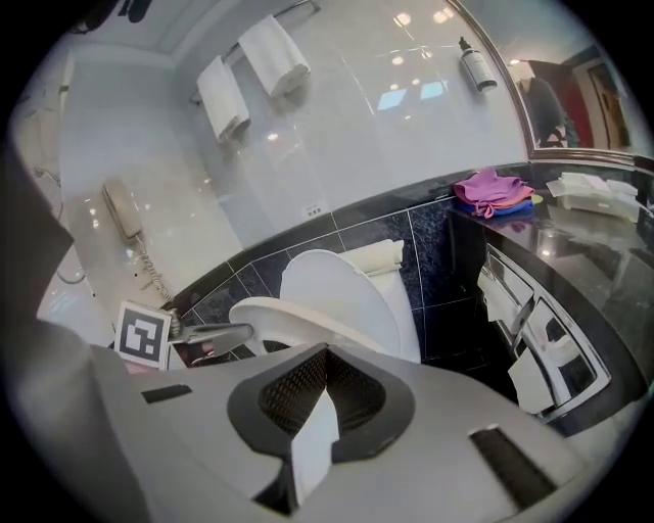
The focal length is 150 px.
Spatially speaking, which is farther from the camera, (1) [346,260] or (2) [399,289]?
(2) [399,289]

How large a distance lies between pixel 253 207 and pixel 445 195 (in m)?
0.662

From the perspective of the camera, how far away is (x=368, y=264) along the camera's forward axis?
1.458 ft

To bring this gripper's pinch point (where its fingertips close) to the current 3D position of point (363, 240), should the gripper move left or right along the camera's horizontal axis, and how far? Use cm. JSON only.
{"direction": "right", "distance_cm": 12.4}

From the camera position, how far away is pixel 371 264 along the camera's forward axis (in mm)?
440

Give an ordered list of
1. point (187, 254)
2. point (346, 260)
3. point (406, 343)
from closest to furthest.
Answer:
point (346, 260)
point (406, 343)
point (187, 254)

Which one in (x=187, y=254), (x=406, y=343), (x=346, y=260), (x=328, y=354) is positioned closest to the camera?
(x=328, y=354)

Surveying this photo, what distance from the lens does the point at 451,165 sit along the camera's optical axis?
0.322m

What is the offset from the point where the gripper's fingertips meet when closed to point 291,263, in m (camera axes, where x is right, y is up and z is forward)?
(-0.089, 0.062, 0.289)

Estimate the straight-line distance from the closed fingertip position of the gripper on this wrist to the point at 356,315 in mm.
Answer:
294

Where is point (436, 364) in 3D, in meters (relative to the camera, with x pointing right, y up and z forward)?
(0.589, -0.531, 0.655)

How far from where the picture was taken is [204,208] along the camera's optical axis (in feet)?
1.707

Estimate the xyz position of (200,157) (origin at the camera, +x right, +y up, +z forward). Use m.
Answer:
(-0.575, 0.491, 0.491)

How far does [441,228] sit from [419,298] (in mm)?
285

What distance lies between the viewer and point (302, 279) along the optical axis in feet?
1.329

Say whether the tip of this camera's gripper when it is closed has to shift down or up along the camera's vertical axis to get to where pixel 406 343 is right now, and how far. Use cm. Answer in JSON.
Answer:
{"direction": "down", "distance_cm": 16.7}

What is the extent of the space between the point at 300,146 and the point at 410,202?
1.232ft

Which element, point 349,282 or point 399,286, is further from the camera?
point 399,286

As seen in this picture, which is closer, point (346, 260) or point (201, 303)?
point (346, 260)

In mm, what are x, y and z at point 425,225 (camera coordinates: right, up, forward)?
(302, 129, 426)

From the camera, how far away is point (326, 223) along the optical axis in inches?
20.12

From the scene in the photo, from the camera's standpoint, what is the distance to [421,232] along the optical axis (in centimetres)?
44.1

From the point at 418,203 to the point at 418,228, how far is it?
0.076 m

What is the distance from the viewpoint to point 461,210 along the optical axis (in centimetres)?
32.1

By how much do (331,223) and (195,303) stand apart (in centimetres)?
55.3

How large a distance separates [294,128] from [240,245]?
535mm

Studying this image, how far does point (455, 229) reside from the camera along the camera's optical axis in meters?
0.382
